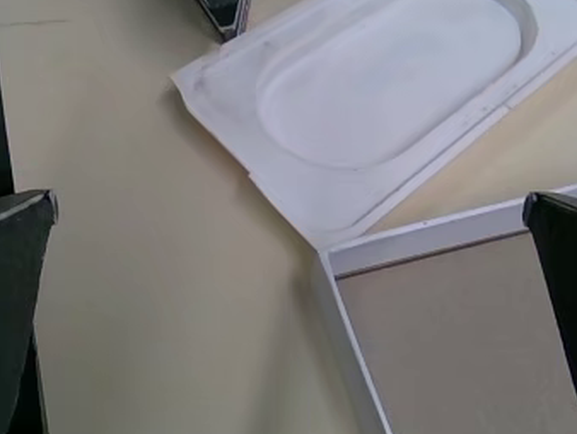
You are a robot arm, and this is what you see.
Q: The spot at pixel (43,7) vs the spot at pixel (101,381), which is nearer the lens?
A: The spot at pixel (101,381).
Q: Which would the camera see as farther away: the spot at pixel (574,287) or the spot at pixel (190,171)?
A: The spot at pixel (190,171).
Q: Please tell me the depth of the spot at pixel (291,381) as seen from the camera. Answer in inches.
A: 7.4 inches.
